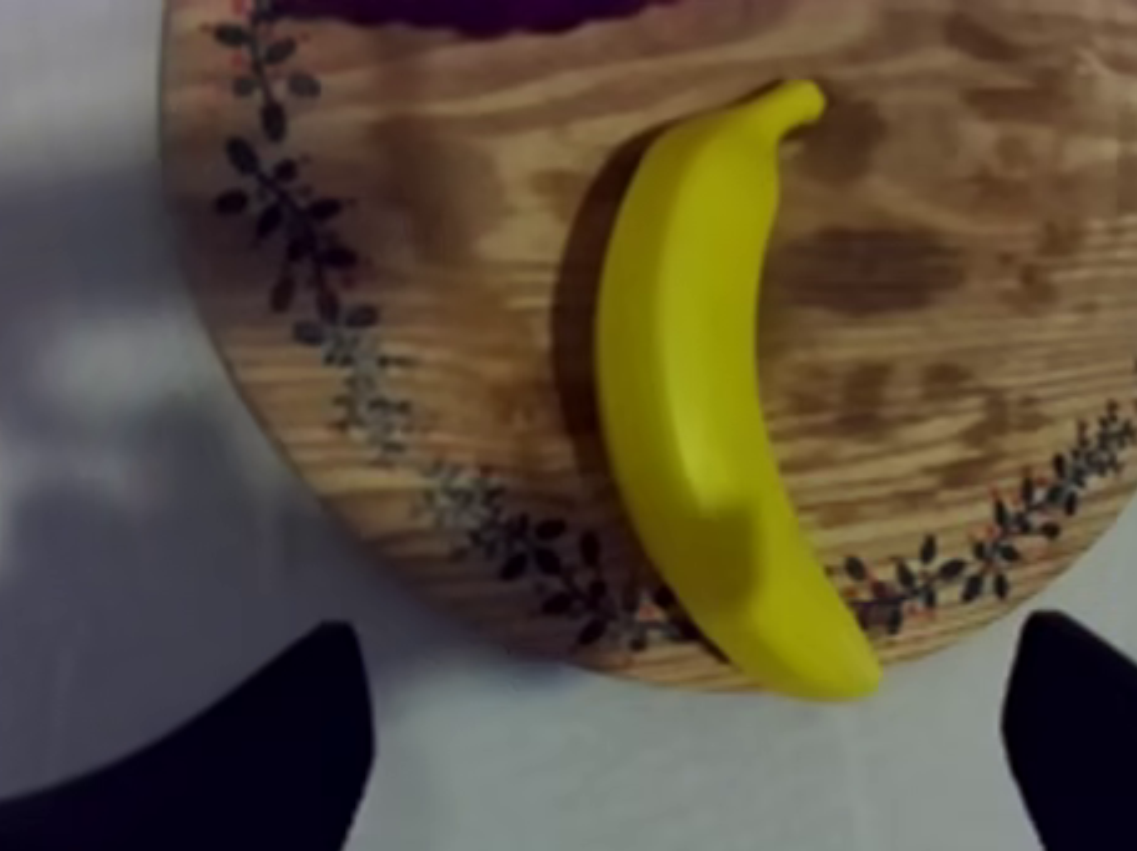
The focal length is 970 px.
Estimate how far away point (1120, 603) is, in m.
0.312
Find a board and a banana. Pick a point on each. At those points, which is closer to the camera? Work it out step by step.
Board: pixel (966, 272), depth ≈ 26.4 cm
Banana: pixel (702, 424), depth ≈ 20.4 cm
Comparison: 20.4 < 26.4
Closer: banana
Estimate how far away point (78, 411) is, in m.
0.197
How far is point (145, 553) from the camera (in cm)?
20.8
